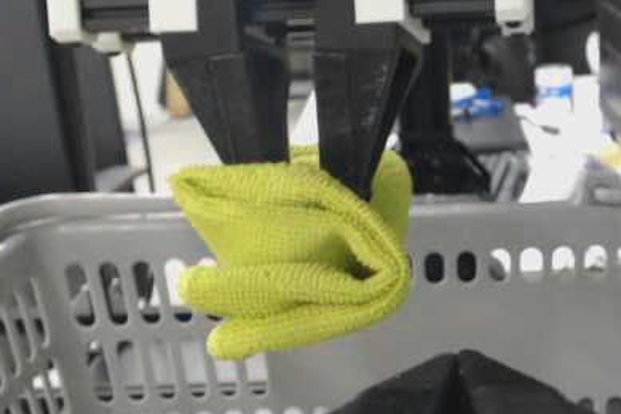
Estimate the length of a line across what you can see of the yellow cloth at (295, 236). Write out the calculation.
True size ≈ 5.4 cm
Endpoints: (282, 164), (314, 342)
Size in the image = √((314 − 282)² + (342 − 164)²) = 181 px
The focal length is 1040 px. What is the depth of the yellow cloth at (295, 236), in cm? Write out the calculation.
Distance = focal length × true size / size in the image = 1040 × 5.4 / 181 = 31.0 cm
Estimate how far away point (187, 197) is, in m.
0.31
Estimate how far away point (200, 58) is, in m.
0.34
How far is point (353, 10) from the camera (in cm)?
32.7
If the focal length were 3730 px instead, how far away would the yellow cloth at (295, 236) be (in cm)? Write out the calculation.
Distance = focal length × true size / size in the image = 3730 × 5.4 / 181 = 111.3 cm
